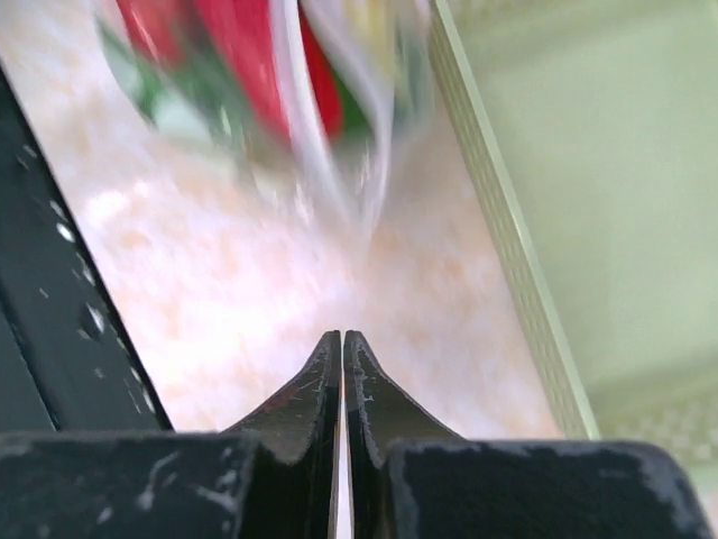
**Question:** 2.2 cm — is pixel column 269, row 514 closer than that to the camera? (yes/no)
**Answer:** No.

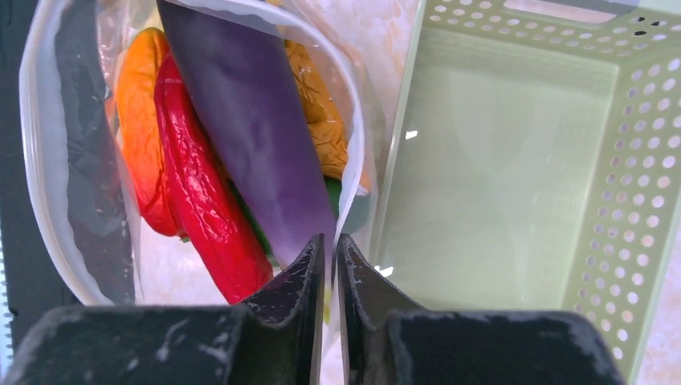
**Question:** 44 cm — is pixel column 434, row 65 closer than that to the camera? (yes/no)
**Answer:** Yes.

